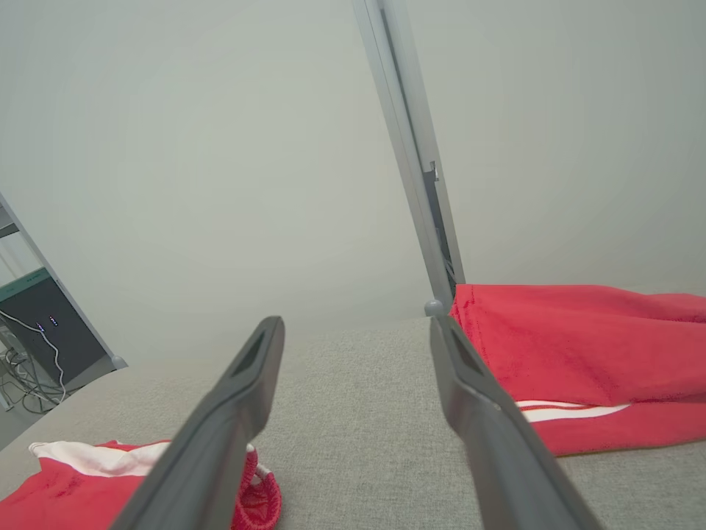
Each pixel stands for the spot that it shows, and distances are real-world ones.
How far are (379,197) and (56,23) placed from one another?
66.5cm

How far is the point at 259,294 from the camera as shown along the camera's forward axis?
2.624ft

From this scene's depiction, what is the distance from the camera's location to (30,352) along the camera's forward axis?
4.393 feet

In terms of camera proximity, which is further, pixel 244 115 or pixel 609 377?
pixel 244 115

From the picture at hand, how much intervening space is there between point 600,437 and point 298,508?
199 mm

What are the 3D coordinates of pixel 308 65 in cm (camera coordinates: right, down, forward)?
(-7.3, -32.2, 60.8)

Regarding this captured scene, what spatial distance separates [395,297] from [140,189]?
574 mm

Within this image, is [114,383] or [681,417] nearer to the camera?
[681,417]

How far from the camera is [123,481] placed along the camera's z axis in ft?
0.914

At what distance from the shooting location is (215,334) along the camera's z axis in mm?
881

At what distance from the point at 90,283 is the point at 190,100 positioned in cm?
55.6

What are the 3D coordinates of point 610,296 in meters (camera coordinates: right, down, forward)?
(0.205, 0.025, 0.284)

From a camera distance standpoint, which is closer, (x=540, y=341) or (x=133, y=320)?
(x=540, y=341)

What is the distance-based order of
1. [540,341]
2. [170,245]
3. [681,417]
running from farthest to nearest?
[170,245] → [540,341] → [681,417]

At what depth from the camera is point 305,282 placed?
75.8cm

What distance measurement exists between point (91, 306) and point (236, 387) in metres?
1.089

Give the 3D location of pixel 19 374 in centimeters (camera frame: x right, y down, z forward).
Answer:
(-136.1, 44.2, 140.0)

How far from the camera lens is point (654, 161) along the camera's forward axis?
52.9 cm

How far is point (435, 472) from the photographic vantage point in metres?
0.226

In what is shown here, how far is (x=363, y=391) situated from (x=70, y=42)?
2.686 feet

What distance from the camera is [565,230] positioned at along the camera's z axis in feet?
1.970

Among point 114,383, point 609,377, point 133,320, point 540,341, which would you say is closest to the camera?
point 609,377

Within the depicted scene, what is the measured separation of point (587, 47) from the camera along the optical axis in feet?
1.659
